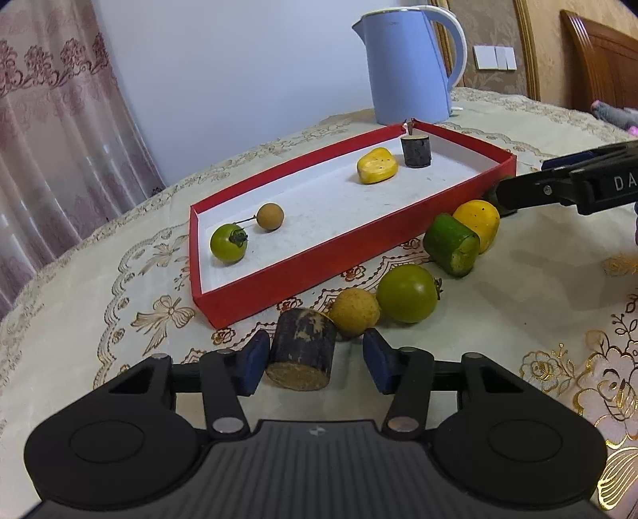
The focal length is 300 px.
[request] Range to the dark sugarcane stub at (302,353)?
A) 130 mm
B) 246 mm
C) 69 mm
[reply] A)
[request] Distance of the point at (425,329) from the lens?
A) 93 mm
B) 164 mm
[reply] B)
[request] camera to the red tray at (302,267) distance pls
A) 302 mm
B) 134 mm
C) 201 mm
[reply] C)
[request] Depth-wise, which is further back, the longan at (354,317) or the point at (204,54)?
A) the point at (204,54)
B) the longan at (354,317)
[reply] A)
